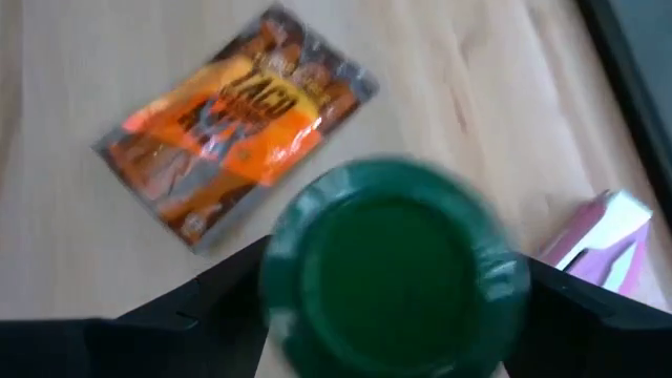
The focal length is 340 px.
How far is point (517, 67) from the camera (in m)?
0.357
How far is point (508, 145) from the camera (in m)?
0.335
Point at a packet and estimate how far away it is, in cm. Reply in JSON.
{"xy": [206, 147], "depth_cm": 15.8}
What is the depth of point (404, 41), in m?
0.364
